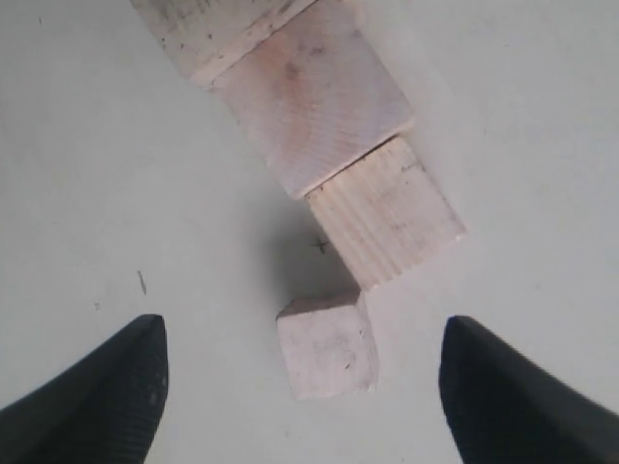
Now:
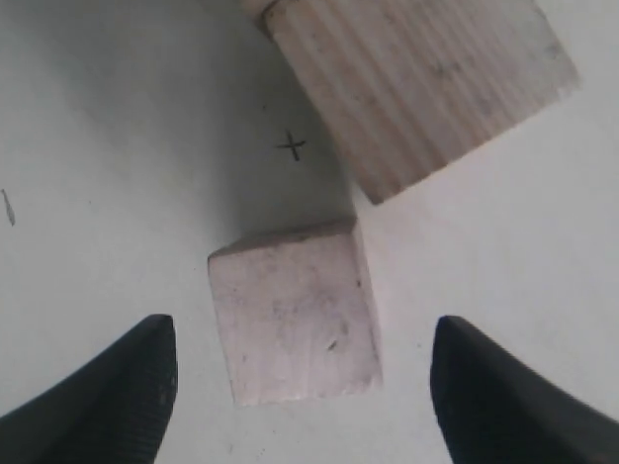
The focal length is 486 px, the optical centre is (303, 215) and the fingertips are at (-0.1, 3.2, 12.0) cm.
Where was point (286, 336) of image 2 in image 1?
[320, 361]
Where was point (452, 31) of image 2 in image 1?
[401, 208]
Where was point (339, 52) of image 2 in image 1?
[344, 217]
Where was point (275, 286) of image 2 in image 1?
[314, 334]
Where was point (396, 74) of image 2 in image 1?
[373, 228]
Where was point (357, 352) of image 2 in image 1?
[361, 370]
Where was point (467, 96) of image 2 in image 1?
[410, 239]
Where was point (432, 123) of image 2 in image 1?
[393, 252]
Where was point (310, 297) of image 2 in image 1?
[334, 340]
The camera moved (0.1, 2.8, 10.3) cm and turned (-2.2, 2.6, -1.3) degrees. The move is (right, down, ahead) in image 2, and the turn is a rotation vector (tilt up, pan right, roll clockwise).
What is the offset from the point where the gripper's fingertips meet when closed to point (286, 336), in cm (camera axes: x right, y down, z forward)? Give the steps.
Same point in image 1: (320, 361)
Lens distortion: small
Corrected for the turn = (320, 361) rotated by (2.2, -2.6, 1.3) degrees = (295, 341)
Disparity in x = 295 - 286 = 9 px, too small to triangulate
Estimated depth ≈ 12.3 cm
Right of the camera = (x - centre x) * depth / focal length = (286 - 303) * 12.3 / 486 = -0.4 cm
Down from the camera = (y - centre y) * depth / focal length = (336 - 215) * 12.3 / 486 = 3.1 cm
From the fingertips = (right, down, depth) - fingertips = (-0.4, 3.1, 12.3) - (-0.1, 3.2, 12.0) = (-0.3, -0.1, 0.3) cm
Between the fingers? yes
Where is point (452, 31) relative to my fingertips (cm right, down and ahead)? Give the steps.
Same point in image 1: (401, 208)
Lens distortion: small
Corrected for the turn = (401, 208) rotated by (2.2, -2.6, 1.3) degrees = (379, 191)
Disparity in y = 191 - 31 = 160 px
Pixels from centre = 191 - 215 = -24 px
Depth = (focal length * move down - pixels from centre * move ahead) / disparity = (486 * 2.8 - (-24) * 10.3) / 160 = (1360.8 - (-247.2)) / 160 = 1608 / 160 = 10.1 cm
Right of the camera = (x - centre x) * depth / focal length = (452 - 303) * 10.1 / 486 = 3.1 cm
Down from the camera = (y - centre y) * depth / focal length = (31 - 215) * 10.1 / 486 = -3.8 cm
From the fingertips = (right, down, depth) - fingertips = (3.1, -3.8, 10.1) - (-0.1, 3.2, 12.0) = (3.2, -7.0, -1.9) cm
Between the fingers? no
